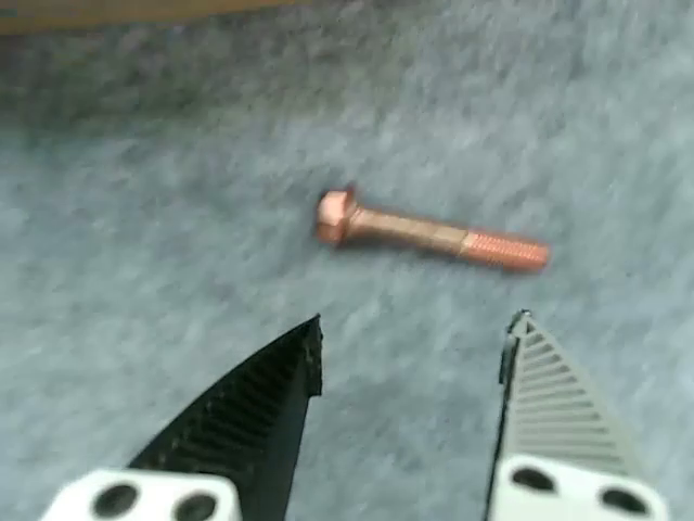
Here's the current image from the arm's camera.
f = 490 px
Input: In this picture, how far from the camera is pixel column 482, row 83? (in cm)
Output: About 15.0 cm from the camera.
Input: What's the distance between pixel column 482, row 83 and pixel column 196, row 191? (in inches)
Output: Roughly 3.7 in.
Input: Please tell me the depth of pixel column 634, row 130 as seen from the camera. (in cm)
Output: The depth is 15.5 cm.
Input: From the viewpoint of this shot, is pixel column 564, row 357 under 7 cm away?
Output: Nope
